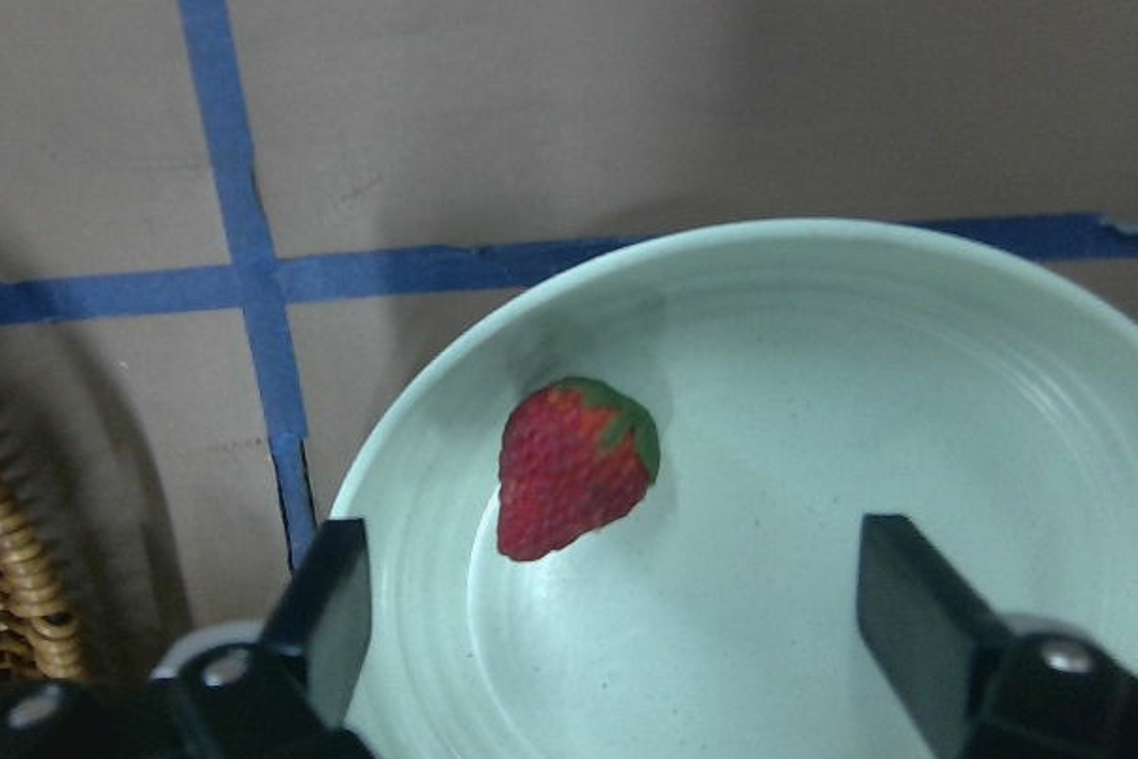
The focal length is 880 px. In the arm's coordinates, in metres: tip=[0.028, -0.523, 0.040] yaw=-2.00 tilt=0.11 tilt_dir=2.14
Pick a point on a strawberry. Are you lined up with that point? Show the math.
Strawberry: at (579, 462)
Spot straight below the gripper: (615, 484)
Error right in the image ≈ -0.007 m
Error up in the image ≈ 0.006 m
Image right, in the arm's axes = (cos(yaw), sin(yaw)) = (cos(-2.00), sin(-2.00)) = (-0.416, -0.909)
Image up, in the arm's axes = (-sin(yaw), cos(yaw)) = (0.909, -0.416)
Move = error right × image right + error up × image up = -0.007 × (-0.416, -0.909) + 0.006 × (0.909, -0.416) = (0.008, 0.004) m
Target = tip + move = (0.028, -0.523) + (0.008, 0.004) = (0.036, -0.519) m
Length of the move = √(0.008² + 0.004²) = 0.009 m
Lined up (within 0.02 m)? 0.009 < 0.02, so yes
